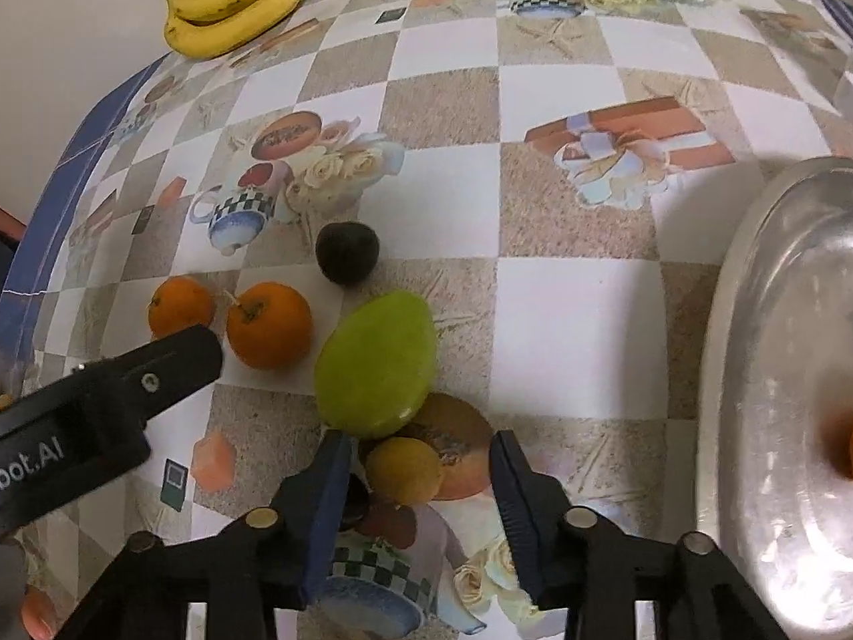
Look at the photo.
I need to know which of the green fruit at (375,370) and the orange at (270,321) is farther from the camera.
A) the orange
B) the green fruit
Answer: A) the orange
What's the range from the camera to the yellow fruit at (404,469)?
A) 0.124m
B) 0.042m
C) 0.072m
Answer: A) 0.124m
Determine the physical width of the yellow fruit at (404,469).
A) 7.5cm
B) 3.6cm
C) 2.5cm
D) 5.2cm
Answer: C) 2.5cm
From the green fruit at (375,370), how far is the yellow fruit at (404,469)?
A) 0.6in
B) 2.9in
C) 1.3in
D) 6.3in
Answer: C) 1.3in
